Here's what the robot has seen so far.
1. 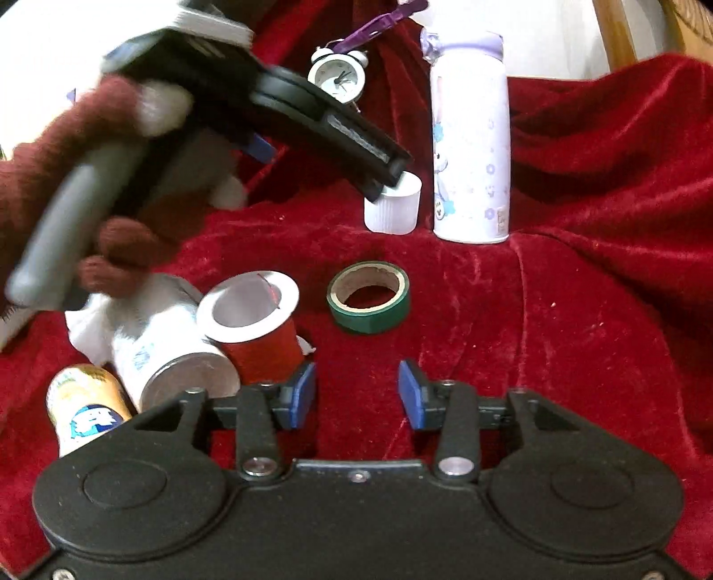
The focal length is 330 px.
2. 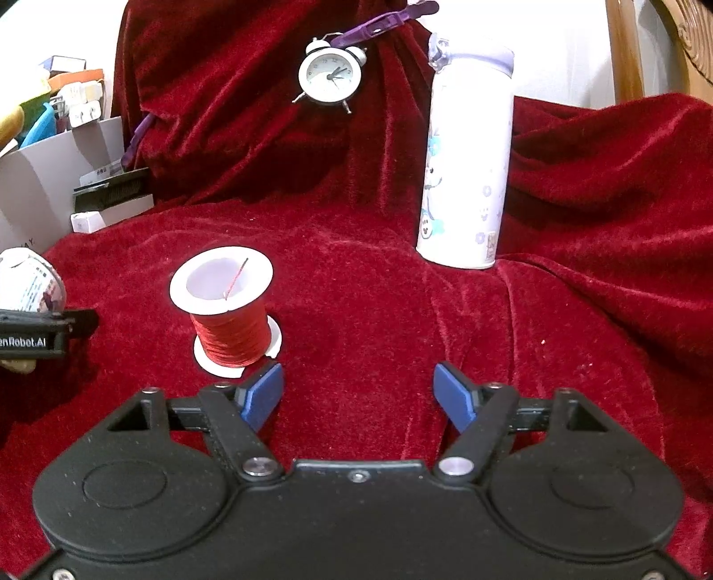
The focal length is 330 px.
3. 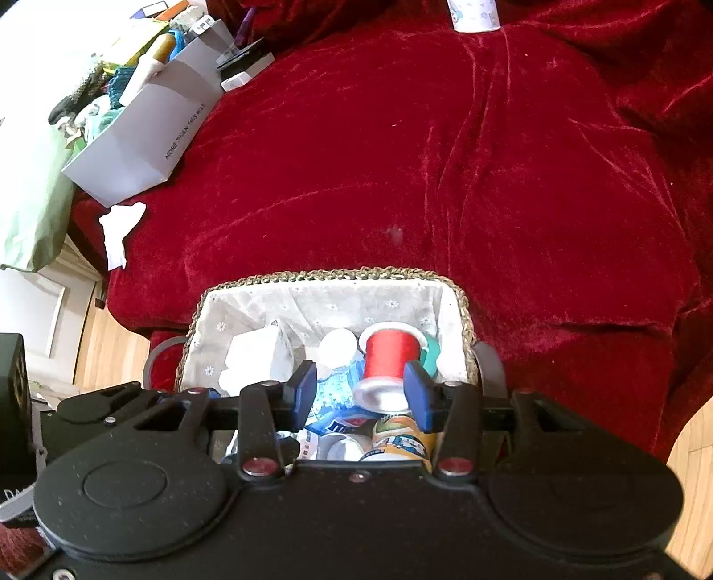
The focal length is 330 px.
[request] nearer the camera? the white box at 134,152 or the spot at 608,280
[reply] the spot at 608,280
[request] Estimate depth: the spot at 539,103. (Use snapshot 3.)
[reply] 232 millimetres
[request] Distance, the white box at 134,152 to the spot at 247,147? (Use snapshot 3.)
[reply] 153 millimetres
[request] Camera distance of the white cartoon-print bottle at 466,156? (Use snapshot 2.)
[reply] 207 millimetres
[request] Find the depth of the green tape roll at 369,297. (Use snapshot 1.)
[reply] 211 millimetres
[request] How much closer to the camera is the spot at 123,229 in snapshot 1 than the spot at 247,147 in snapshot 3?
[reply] 252 millimetres
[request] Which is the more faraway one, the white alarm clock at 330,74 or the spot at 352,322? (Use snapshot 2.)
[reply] the white alarm clock at 330,74
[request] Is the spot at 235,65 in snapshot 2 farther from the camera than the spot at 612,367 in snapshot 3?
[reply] yep
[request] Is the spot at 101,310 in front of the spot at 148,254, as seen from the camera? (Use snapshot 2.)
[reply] yep
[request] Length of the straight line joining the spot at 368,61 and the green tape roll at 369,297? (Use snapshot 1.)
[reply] 216 millimetres
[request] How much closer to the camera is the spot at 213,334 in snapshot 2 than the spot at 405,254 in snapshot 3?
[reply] 95 millimetres
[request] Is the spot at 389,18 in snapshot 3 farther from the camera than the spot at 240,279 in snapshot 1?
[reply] yep
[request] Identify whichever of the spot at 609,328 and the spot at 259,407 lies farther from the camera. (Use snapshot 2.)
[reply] the spot at 609,328
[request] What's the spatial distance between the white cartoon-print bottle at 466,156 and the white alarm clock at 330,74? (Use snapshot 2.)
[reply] 136 millimetres
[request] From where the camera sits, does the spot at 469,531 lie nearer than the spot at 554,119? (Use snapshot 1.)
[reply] yep
